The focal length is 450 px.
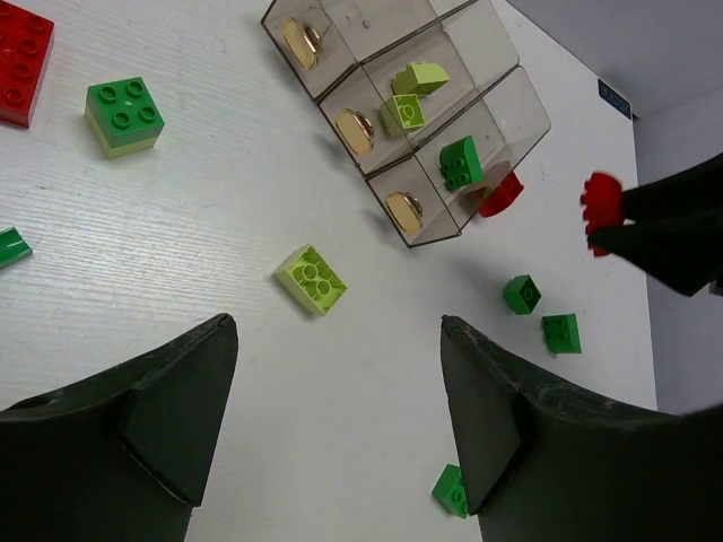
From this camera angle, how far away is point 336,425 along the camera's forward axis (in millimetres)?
355

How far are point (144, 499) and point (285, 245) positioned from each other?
0.903 feet

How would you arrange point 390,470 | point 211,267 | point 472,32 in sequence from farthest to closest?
point 472,32 → point 390,470 → point 211,267

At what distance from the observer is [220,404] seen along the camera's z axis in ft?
0.435

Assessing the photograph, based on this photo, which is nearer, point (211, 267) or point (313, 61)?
point (211, 267)

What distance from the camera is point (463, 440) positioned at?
0.383ft

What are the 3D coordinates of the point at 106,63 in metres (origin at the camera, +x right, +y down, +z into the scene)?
(-0.166, -0.142, 0.295)

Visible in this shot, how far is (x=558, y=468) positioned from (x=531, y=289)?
1.507 feet

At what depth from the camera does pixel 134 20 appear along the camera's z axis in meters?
0.309

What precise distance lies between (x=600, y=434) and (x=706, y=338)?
0.803 metres

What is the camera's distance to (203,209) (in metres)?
0.319

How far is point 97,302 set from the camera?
27.3cm

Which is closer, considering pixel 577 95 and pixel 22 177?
pixel 22 177

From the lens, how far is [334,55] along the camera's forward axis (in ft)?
1.107

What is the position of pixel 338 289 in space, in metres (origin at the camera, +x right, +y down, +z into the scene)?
(-0.012, 0.011, 0.354)

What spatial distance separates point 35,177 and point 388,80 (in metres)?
0.317

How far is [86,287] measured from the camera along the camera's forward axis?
27.1cm

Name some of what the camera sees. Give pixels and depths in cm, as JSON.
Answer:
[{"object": "red brick", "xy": [23, 62], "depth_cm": 25.0}, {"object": "pale green lego", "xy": [311, 279], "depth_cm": 33.7}]
